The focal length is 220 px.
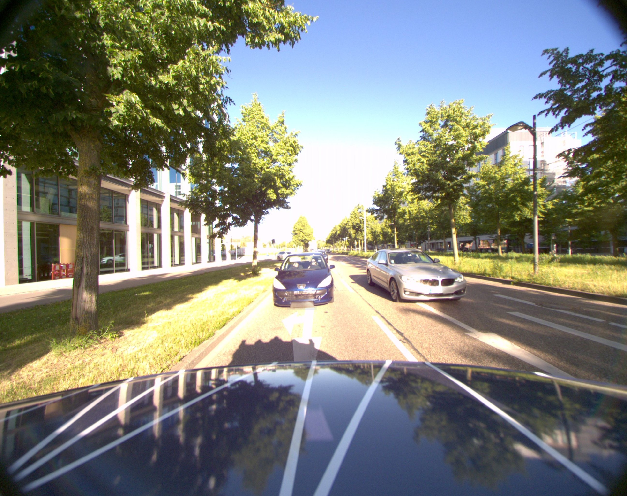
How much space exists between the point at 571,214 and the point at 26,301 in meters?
42.4

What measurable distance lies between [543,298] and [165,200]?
2680 centimetres

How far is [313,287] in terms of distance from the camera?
6.00 metres

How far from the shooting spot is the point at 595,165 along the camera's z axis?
634 centimetres

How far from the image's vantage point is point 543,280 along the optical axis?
7644 millimetres

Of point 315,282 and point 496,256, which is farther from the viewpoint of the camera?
point 496,256

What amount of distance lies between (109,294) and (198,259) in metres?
26.7

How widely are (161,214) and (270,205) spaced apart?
14650 mm

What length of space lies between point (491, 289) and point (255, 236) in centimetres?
1191

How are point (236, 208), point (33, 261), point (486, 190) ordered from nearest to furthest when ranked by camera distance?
1. point (236, 208)
2. point (33, 261)
3. point (486, 190)

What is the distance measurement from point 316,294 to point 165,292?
22.3 feet

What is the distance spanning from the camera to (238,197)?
1271 centimetres

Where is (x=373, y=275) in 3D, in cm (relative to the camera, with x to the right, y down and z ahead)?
(221, 92, 826)

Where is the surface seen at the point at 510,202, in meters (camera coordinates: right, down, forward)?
(19.54, -4.75, 22.02)

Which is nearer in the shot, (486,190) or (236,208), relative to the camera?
(236,208)

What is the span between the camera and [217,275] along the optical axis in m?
14.5

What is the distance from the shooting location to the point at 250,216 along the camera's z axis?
54.1 ft

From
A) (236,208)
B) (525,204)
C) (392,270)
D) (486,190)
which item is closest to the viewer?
(392,270)

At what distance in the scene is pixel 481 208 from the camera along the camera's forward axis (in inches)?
1036

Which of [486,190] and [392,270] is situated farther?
[486,190]

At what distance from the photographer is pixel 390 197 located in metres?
21.8

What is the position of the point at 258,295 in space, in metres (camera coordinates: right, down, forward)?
(-1.96, 1.58, 7.76)

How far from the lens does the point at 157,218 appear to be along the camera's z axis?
25.2 metres
